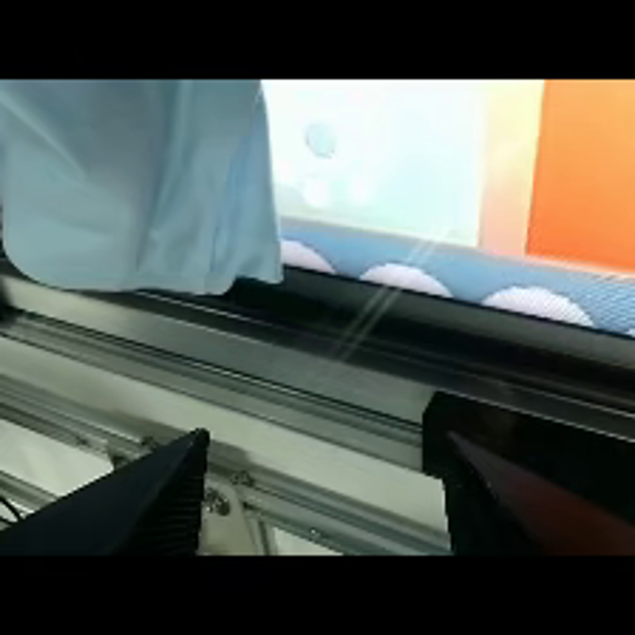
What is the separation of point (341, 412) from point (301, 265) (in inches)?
3.04

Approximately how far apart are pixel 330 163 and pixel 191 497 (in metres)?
0.170

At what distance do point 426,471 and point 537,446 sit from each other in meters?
0.052

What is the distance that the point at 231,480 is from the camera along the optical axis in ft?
1.249

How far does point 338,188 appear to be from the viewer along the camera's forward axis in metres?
0.278

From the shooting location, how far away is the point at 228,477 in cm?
38.4

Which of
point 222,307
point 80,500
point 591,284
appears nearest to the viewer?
point 80,500

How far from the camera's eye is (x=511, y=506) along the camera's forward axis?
122mm

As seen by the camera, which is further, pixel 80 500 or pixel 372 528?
pixel 372 528

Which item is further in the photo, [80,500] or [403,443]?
[403,443]

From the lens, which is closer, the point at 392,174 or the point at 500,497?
the point at 500,497

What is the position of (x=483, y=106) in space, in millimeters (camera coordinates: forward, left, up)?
(231, -73, 87)

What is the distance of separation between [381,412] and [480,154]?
133mm

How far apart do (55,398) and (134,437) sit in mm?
69

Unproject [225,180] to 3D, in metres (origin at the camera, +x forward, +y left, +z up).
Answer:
(0.290, 0.023, 0.077)

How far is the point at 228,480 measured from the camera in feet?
1.249

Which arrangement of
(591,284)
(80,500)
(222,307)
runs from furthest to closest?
(222,307) > (591,284) > (80,500)

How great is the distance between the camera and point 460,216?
25.8cm

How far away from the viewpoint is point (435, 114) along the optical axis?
0.240m

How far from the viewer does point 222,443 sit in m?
0.381

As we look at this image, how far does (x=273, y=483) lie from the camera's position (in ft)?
1.230

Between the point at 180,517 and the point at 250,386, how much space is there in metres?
0.208

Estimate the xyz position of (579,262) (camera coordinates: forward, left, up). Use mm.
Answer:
(246, -114, 34)
